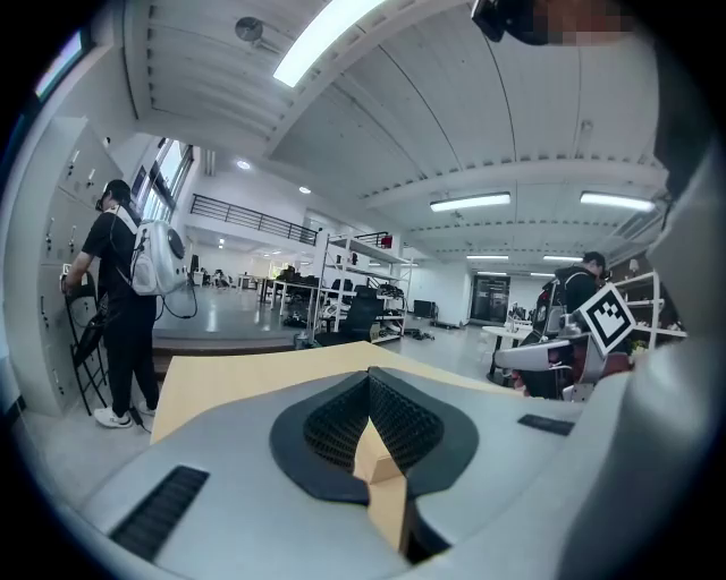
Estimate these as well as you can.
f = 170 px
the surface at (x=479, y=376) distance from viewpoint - 221.7cm.
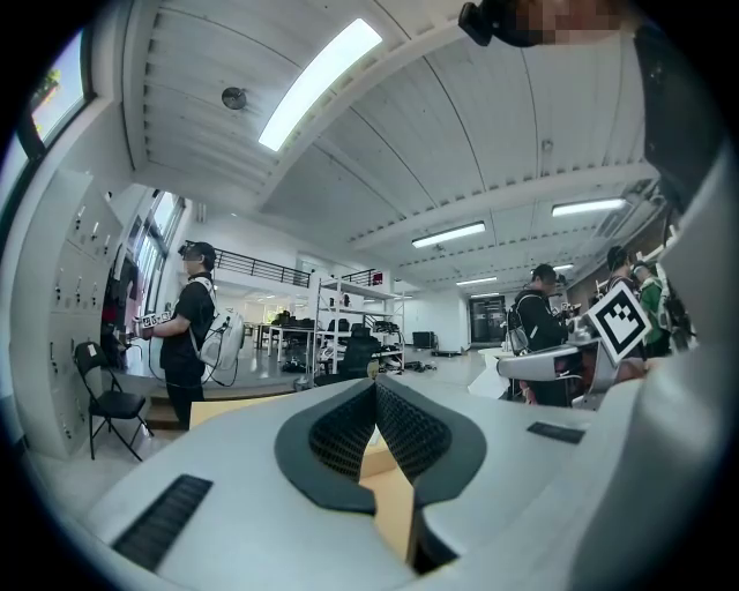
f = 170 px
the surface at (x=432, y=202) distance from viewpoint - 224.7cm.
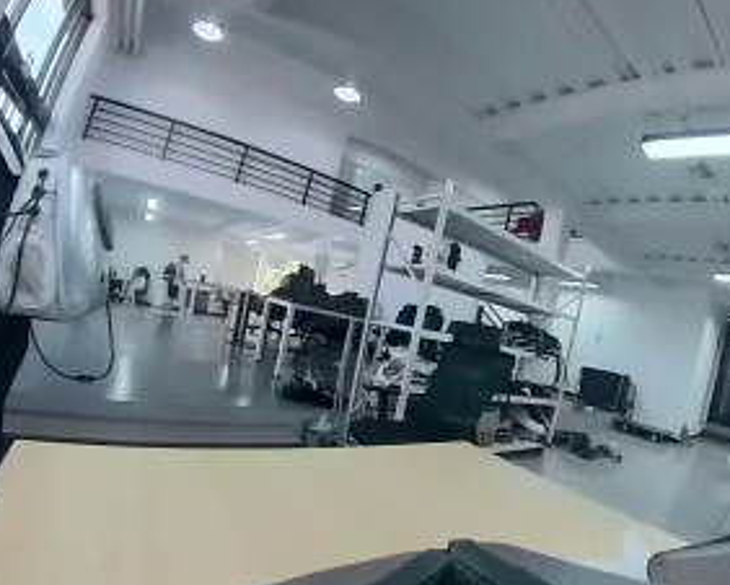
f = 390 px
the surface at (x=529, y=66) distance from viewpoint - 228.8cm.
